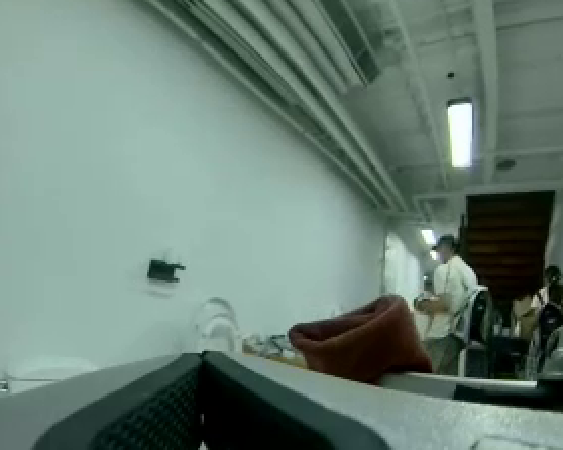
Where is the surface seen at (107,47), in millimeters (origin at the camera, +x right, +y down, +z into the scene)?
(-854, -923, 1241)

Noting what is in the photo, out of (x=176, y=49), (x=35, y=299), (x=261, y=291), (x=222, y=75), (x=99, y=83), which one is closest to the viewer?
(x=35, y=299)

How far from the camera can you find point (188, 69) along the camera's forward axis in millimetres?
1719

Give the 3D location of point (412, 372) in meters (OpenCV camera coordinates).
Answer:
(0.085, 0.091, 0.185)

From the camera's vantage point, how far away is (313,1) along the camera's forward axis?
61.02 inches

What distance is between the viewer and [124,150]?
135.1 centimetres

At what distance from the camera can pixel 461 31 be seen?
195.4cm

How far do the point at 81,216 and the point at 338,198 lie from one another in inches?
112.99

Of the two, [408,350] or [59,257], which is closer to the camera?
[408,350]

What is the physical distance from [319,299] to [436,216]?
3.275 meters

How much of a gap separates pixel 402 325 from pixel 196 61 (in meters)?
2.040

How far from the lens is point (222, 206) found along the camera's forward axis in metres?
1.964

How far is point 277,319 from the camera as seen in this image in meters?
2.479

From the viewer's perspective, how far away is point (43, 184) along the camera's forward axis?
1.017 metres

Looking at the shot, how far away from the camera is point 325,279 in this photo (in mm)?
3240

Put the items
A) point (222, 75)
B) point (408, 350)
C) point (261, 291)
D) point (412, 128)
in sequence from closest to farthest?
1. point (408, 350)
2. point (222, 75)
3. point (261, 291)
4. point (412, 128)

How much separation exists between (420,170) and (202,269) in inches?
135.03

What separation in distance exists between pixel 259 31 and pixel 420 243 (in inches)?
202.22

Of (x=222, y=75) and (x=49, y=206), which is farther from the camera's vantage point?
(x=222, y=75)

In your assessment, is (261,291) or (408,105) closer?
(261,291)

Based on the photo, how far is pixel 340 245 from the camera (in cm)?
360.0

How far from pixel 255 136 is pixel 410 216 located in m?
3.718

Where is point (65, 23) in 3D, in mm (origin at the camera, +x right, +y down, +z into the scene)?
(-990, -982, 1038)
